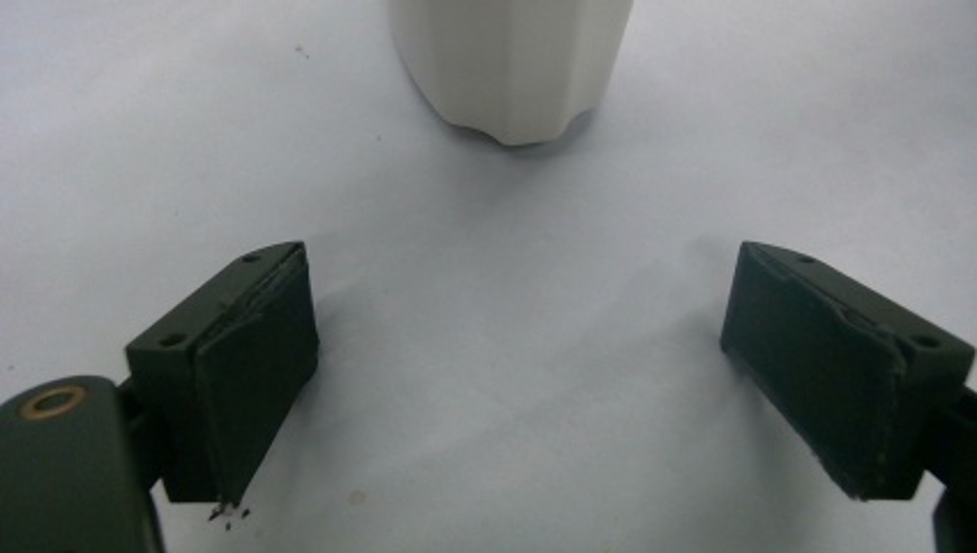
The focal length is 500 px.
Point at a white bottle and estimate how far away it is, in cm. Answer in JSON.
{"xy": [508, 58], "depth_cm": 9.7}
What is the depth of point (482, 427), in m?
0.096
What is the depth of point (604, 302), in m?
0.106
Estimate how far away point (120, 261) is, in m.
0.109
